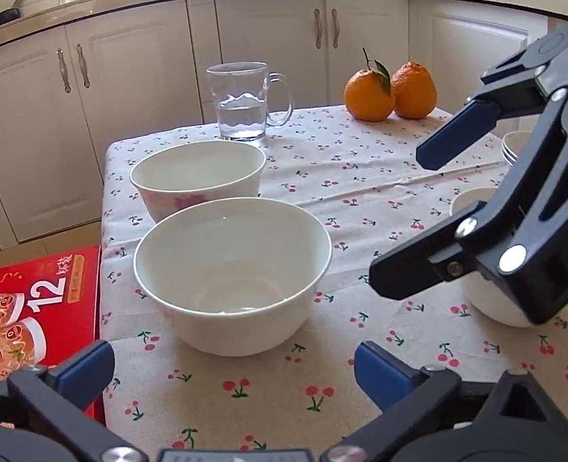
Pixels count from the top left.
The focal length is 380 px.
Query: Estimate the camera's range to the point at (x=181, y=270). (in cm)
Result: around 23.1 cm
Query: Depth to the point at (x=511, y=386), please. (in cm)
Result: around 7.7 cm
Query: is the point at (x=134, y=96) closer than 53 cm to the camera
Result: no
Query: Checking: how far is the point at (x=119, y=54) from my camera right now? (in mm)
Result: around 998 mm
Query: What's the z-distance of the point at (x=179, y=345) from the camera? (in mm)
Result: around 213 mm
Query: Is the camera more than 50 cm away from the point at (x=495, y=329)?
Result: no
